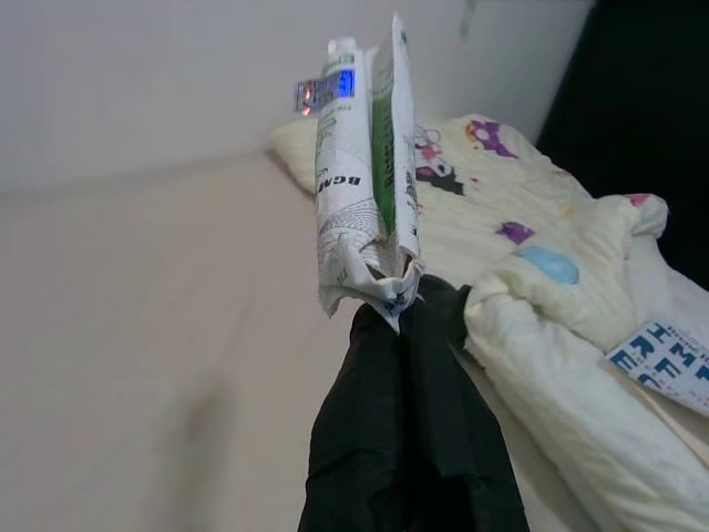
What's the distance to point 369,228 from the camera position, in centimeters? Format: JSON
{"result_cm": 11.4}

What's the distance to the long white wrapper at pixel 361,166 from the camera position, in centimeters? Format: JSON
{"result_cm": 13.4}

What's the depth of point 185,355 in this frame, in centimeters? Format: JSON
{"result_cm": 52.6}

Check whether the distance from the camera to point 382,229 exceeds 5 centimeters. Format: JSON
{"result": true}

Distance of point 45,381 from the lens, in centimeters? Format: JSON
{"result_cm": 47.1}

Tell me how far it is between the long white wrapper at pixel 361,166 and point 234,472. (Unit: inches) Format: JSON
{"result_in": 15.7}

